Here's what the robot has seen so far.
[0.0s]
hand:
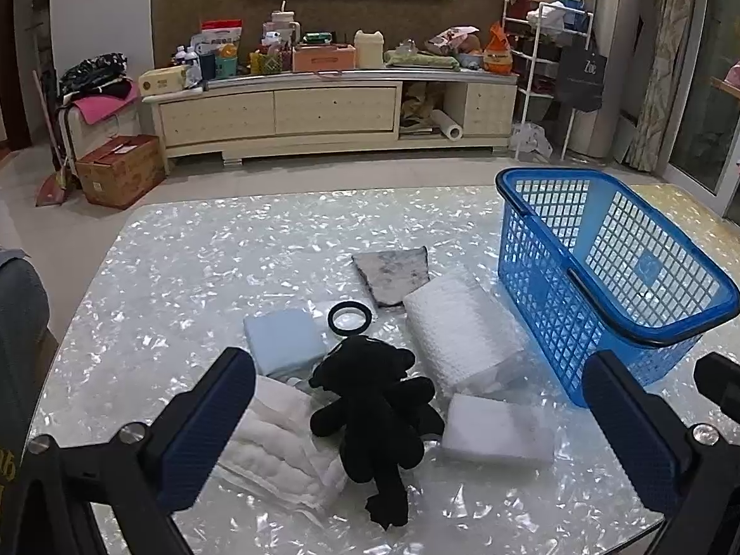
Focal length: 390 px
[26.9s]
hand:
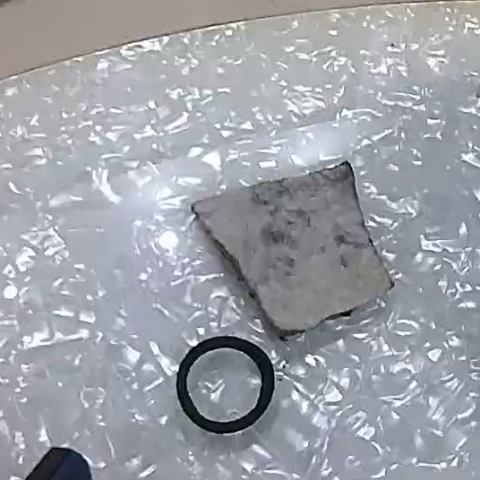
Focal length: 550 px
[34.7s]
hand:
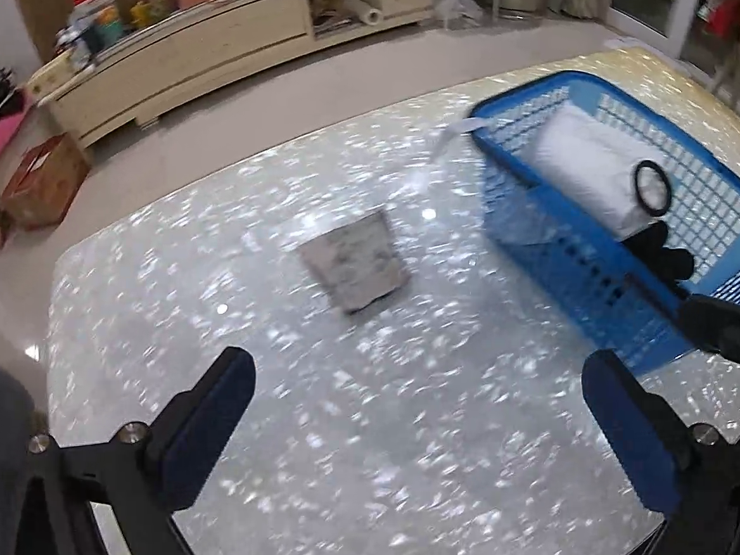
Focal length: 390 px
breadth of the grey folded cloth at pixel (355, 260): 81 mm
